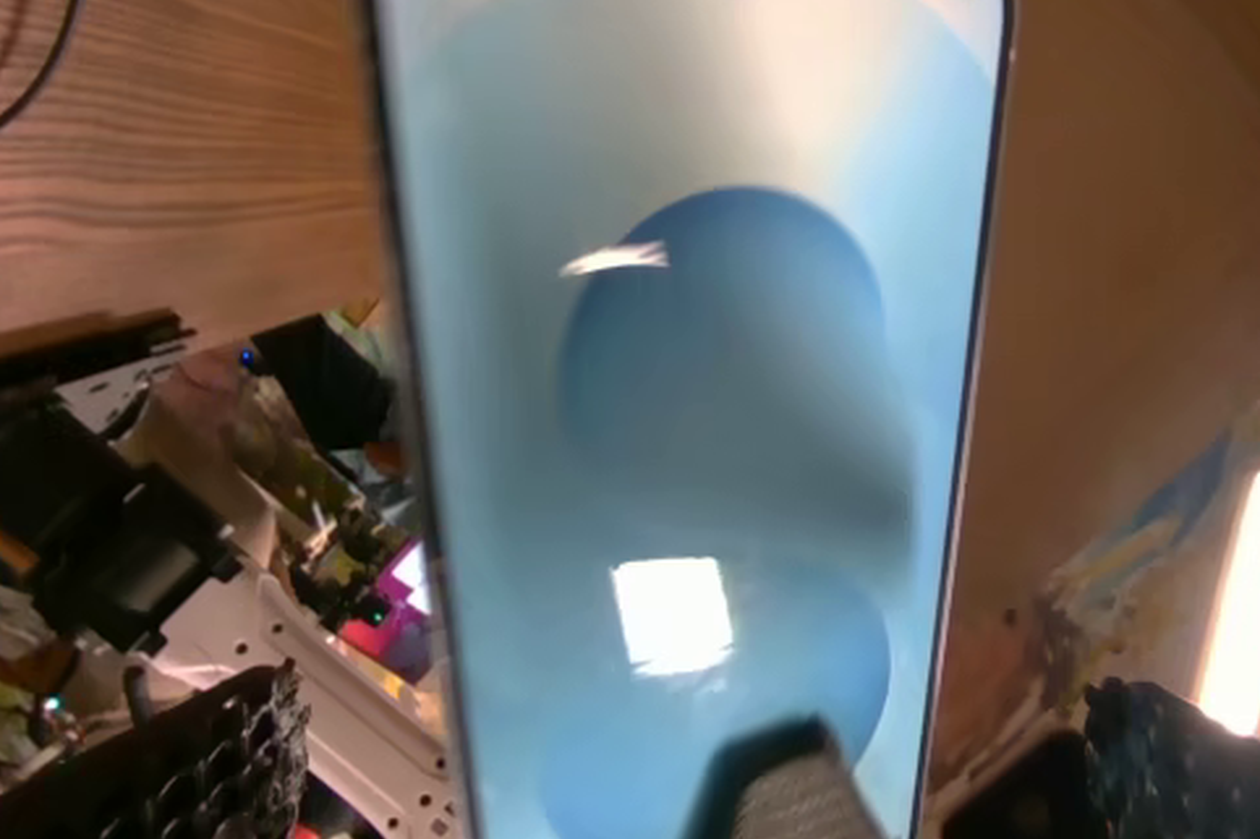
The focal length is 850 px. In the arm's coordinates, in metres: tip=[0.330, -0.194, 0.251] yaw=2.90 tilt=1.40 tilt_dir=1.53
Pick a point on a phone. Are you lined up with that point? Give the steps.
Phone: pixel (691, 388)
Going straight down, the gripper lands at: (567, 600)
Gap right in the image ≈ 0.026 m
Gap up in the image ≈ -0.005 m, after correcting for the viewing angle (in raw pixels, the point is above the landing spot)
Image right, in the arm's axes = (cos(yaw), sin(yaw)) = (cos(2.90), sin(2.90)) = (-0.971, 0.239)
Image up, in the arm's axes = (-sin(yaw), cos(yaw)) = (-0.239, -0.971)
Move = gap right × image right + gap up × image up = 0.026 × (-0.971, 0.239) + (-0.005) × (-0.239, -0.971) = (-0.024, 0.011) m
Target = tip + move = (0.330, -0.194) + (-0.024, 0.011) = (0.306, -0.183) m
Length of the move = √((-0.024)² + 0.011²) = 0.026 m
Lined up (within 0.02 m)? 0.026 ≥ 0.02, so no
